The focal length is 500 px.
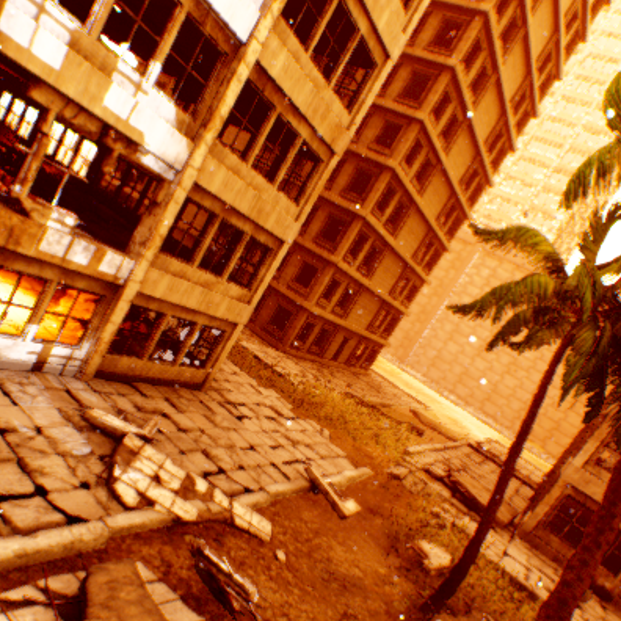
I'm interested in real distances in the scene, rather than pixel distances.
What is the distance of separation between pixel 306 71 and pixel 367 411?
14775 millimetres

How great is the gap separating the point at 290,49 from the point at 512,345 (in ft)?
28.8

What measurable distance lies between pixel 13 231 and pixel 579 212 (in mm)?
84533

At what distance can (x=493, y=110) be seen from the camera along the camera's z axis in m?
37.4

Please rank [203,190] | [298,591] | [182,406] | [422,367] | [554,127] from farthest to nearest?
[554,127], [422,367], [182,406], [203,190], [298,591]

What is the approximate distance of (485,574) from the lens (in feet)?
44.2

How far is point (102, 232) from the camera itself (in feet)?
48.0

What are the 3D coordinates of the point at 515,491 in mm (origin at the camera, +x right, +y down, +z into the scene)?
(11364, 10259, 27854)

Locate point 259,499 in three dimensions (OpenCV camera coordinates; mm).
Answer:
(-1236, 4545, 11437)

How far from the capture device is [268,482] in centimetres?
1278

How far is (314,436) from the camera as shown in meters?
18.8

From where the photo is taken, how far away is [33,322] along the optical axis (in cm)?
1073

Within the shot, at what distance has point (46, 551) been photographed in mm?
6309

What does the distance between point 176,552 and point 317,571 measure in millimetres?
3379

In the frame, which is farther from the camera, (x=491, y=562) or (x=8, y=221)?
(x=491, y=562)

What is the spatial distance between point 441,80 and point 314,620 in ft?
96.6

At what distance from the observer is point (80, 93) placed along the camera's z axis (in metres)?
9.38

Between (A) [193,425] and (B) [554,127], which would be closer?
(A) [193,425]

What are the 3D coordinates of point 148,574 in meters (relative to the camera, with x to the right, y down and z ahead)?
(-2.44, 3.97, 6.91)

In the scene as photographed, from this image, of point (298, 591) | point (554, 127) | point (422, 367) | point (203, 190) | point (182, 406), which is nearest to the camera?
point (298, 591)

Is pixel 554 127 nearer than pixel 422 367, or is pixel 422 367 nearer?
pixel 422 367

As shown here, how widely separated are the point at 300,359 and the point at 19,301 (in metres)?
20.1

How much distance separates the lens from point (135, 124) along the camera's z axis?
10483 mm
